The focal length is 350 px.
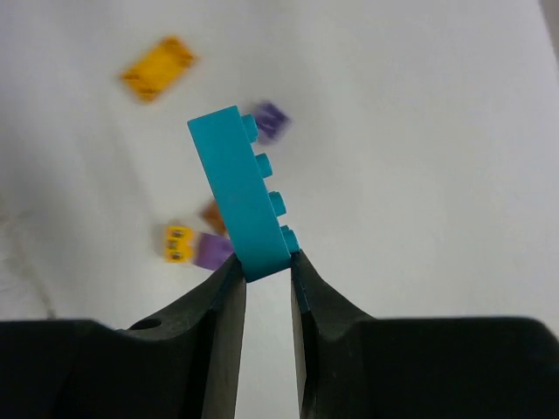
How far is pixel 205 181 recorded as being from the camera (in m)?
0.336

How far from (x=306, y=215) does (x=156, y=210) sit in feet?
0.496

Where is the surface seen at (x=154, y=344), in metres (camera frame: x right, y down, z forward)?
(-0.016, 0.017, 0.044)

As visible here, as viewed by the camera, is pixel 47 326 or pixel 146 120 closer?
pixel 47 326

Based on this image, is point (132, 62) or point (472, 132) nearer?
point (132, 62)

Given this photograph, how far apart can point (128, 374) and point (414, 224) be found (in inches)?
16.41

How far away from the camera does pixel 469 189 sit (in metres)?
0.449

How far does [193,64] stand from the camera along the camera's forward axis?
33.0 cm

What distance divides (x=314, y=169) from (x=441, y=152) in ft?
0.587

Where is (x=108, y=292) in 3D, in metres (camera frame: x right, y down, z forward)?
(-0.155, 0.073, 0.308)

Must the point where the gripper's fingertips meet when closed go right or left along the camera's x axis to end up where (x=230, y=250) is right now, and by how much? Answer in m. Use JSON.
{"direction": "left", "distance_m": 0.043}

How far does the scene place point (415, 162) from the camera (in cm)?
41.9

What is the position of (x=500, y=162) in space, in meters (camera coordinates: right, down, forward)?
(0.301, -0.067, 0.468)

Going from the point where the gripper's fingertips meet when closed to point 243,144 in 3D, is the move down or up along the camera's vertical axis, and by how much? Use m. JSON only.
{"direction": "up", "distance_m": 0.044}

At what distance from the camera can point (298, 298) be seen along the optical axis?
9.6 cm

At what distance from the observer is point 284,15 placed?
1.184ft

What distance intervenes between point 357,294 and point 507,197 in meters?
0.266

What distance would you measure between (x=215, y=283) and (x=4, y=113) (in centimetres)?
29.2

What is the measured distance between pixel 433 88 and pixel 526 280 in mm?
304

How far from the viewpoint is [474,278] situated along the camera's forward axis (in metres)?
0.454

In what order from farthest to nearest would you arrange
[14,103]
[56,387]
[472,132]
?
[472,132] → [14,103] → [56,387]

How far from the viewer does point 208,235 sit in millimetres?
320

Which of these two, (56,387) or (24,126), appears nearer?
(56,387)

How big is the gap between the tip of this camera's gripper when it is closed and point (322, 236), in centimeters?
23.4

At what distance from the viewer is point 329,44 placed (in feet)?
1.243

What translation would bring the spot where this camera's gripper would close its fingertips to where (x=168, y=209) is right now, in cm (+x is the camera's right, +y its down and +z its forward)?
(-10.1, -2.1, 17.5)

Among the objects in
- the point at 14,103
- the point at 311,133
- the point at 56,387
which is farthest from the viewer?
the point at 311,133
